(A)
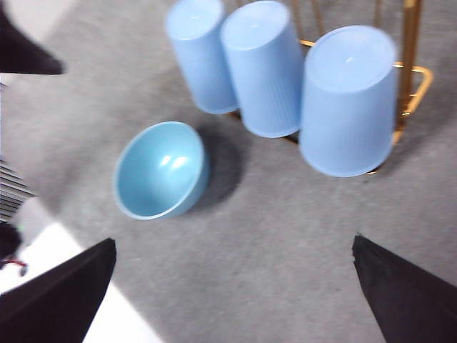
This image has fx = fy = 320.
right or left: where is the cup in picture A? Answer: right
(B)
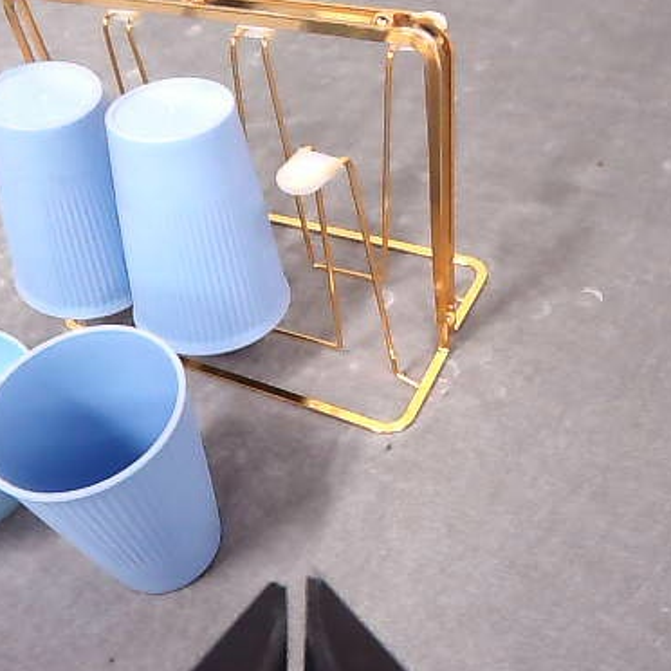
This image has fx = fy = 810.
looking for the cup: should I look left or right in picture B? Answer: left
